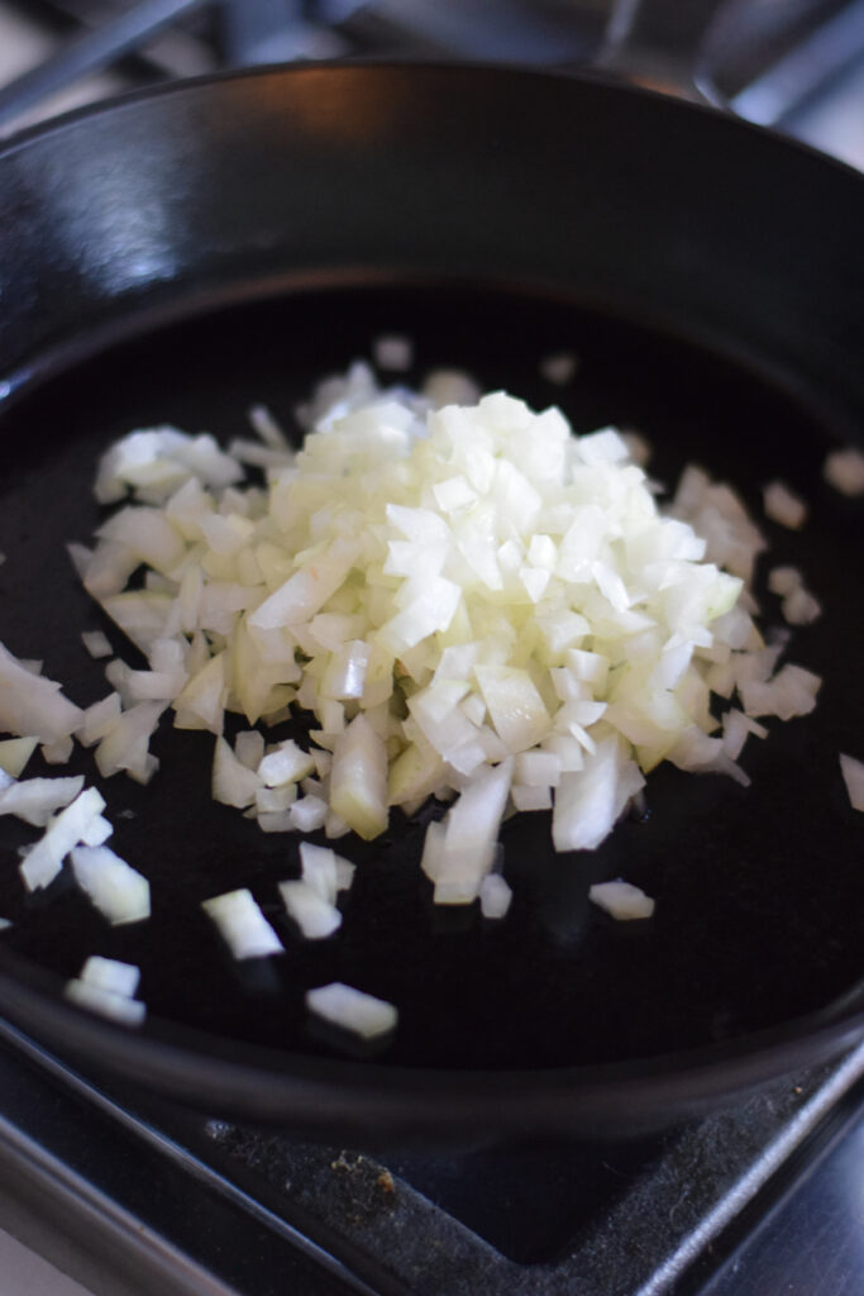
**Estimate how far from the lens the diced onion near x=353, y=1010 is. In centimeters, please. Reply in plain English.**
From the viewpoint of this photo, the diced onion near x=353, y=1010 is 29.3 centimeters away.

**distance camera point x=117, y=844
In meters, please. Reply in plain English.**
Measured from the camera, point x=117, y=844 is 0.317 meters away.

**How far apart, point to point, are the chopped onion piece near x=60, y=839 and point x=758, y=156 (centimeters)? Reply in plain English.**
The chopped onion piece near x=60, y=839 and point x=758, y=156 are 20.6 centimeters apart.

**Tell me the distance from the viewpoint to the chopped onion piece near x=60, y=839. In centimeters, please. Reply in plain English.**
The chopped onion piece near x=60, y=839 has a depth from the camera of 31.2 centimeters.

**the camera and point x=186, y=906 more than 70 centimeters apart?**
no

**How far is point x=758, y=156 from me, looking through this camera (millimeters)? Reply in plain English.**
Point x=758, y=156 has a depth from the camera of 404 millimeters.

